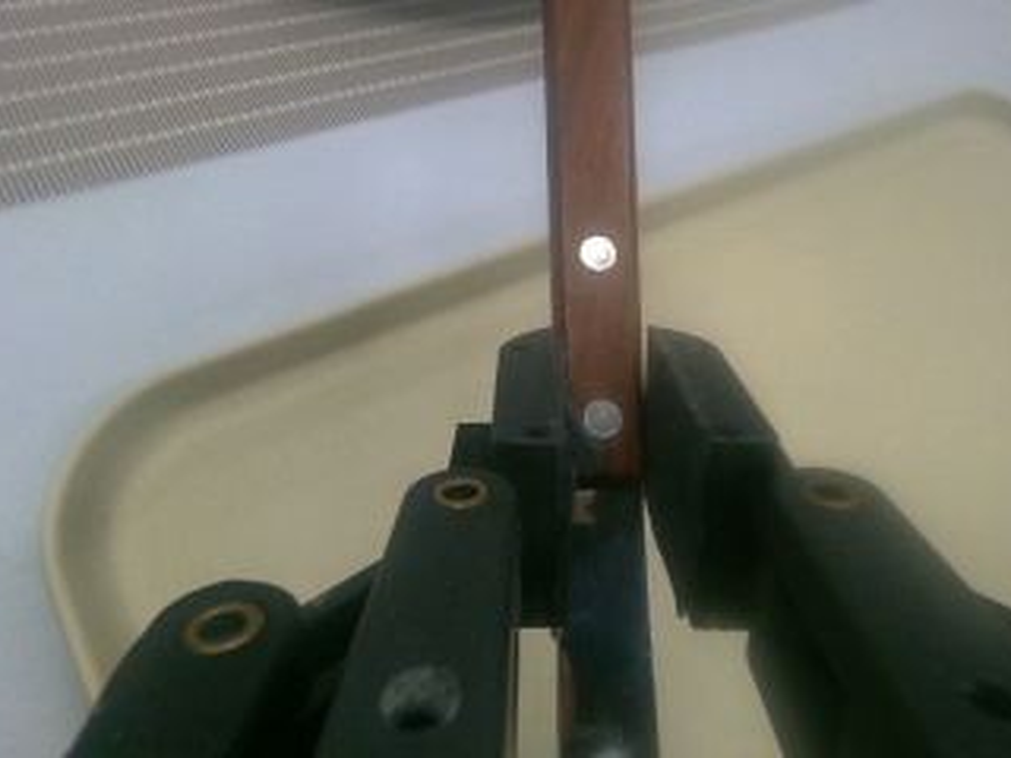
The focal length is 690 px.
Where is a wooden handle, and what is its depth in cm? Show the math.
Position in the image: (601, 270)
Edge pixels: (550, 241), (635, 238)
Span in the image = √((635 - 550)² + (241 - 238)²) = 85 px
Real span ≈ 1.3 cm
Depth = focal length × real span / span in the image = 690 × 1.3 / 85 = 10.6 cm
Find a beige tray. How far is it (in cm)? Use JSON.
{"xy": [946, 298], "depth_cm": 23.5}
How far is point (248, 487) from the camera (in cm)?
14.9
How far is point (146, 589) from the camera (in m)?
0.136
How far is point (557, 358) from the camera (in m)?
0.096
